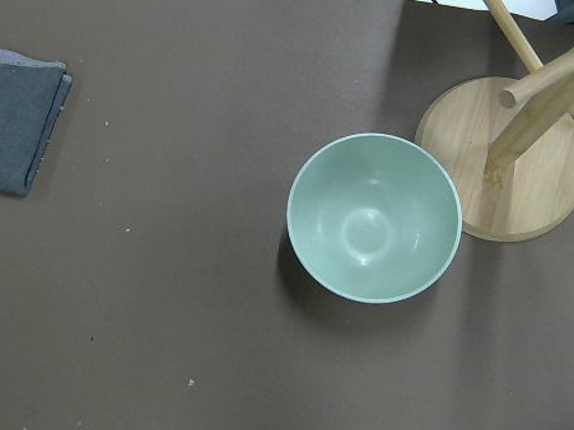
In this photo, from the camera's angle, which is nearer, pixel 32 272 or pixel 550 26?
pixel 32 272

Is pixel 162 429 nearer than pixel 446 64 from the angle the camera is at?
Yes

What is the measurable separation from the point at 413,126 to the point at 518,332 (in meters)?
0.197

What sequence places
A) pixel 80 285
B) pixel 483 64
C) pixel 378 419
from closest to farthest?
1. pixel 378 419
2. pixel 80 285
3. pixel 483 64

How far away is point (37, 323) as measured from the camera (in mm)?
497

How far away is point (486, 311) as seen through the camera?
484 millimetres

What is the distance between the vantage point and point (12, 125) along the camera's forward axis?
1.732ft

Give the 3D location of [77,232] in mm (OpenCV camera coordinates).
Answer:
(-179, 14, 514)

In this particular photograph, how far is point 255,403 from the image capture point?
1.558 feet

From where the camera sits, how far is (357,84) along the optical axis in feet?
1.759

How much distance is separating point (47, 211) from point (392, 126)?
31.2cm

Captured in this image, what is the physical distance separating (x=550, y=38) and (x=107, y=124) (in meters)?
0.422

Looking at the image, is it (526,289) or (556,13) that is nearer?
(526,289)

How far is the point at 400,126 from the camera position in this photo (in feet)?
1.722

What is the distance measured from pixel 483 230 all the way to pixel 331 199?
5.14 inches

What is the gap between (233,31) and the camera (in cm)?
55.4

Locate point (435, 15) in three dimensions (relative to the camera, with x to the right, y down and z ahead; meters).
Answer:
(0.143, -0.191, 0.550)

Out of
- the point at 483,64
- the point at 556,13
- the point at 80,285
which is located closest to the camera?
the point at 80,285

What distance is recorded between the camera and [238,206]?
0.513 meters

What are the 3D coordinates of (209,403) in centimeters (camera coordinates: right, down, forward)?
(-6.1, 14.8, 47.6)

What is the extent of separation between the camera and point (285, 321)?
489mm

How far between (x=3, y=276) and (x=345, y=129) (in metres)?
0.318

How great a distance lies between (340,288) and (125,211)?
202 millimetres
